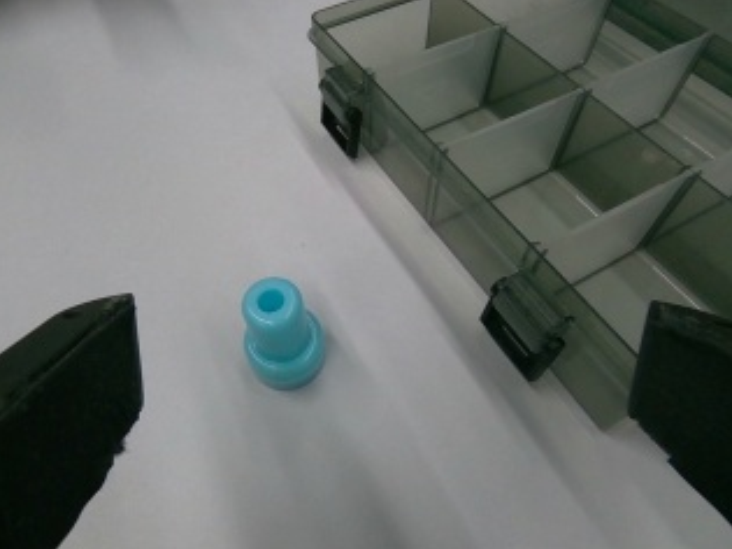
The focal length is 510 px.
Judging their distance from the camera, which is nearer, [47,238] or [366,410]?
[366,410]

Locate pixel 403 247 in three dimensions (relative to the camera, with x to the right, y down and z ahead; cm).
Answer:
(1.4, -1.1, 20.1)

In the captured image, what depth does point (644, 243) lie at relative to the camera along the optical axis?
0.19 metres

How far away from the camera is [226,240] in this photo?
0.665 ft

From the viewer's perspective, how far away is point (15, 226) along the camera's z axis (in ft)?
0.68

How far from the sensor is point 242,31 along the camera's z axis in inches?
11.32

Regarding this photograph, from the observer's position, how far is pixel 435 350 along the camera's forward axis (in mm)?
176

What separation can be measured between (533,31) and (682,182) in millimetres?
100

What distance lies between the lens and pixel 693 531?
146 millimetres

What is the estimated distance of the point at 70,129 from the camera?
24.2 centimetres

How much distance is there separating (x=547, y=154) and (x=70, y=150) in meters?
0.22

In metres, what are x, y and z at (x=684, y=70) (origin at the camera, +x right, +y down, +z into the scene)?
(0.131, -0.084, 0.216)

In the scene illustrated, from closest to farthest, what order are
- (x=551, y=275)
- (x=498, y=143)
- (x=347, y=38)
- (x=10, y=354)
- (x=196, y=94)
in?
(x=10, y=354) → (x=551, y=275) → (x=498, y=143) → (x=347, y=38) → (x=196, y=94)

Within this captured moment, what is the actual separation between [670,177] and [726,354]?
0.405 ft

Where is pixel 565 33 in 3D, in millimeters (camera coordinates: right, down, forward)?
(91, -111, 237)

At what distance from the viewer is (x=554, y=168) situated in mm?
219

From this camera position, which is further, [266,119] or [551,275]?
[266,119]

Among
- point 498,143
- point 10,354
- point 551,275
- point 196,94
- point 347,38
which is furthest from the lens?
point 196,94

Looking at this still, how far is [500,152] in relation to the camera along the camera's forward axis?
0.623 ft

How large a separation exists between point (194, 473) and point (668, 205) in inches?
6.99

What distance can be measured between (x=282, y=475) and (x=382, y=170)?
133 mm

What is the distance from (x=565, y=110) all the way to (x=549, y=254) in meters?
0.07
